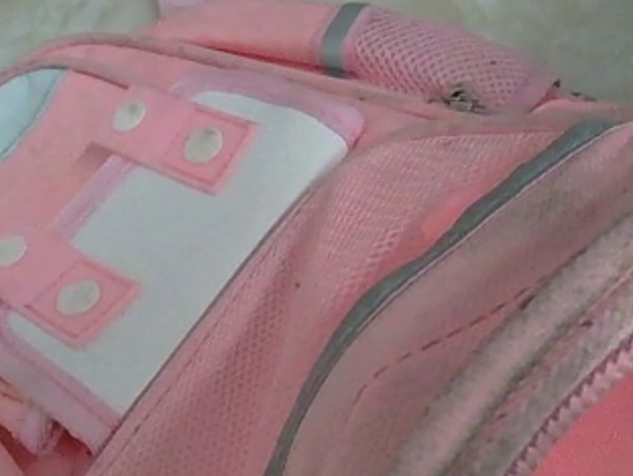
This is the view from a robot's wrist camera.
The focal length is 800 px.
<question>Which is the more distant of the spot at (194,157) and the spot at (200,460)?
a: the spot at (200,460)
b: the spot at (194,157)</question>
<answer>b</answer>
<question>Is the student bag at (137,247) less than 0.46m away from where the picture was taken?
a: No
b: Yes</question>
<answer>b</answer>
<question>From where this photo was taken, how far away is the spot at (365,143)?
a: 0.651m
b: 0.387m
c: 0.229m
d: 0.136m</question>
<answer>c</answer>
<question>Compared with the spot at (218,474), is the spot at (7,285) closer to the camera?
a: No
b: Yes</question>
<answer>a</answer>
<question>Now find how far the student bag at (137,247) is from the spot at (194,157).
a: 0.023m
b: 0.034m</question>
<answer>b</answer>
<question>The spot at (200,460) from the spot at (218,474), distance, in m?</question>
<answer>0.006m.</answer>
<question>The spot at (202,228): less than 0.3m from camera?
a: Yes
b: No</question>
<answer>a</answer>
<question>Estimate depth: the spot at (607,13).
a: 0.664m
b: 0.380m</question>
<answer>b</answer>
